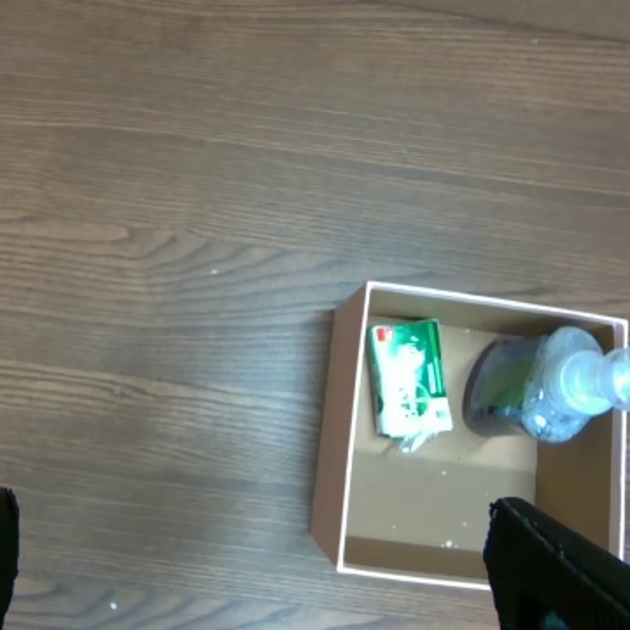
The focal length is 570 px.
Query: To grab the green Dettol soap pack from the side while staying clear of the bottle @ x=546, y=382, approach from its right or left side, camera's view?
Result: Left
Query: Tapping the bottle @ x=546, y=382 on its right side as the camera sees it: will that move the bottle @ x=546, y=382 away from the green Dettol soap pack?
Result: No
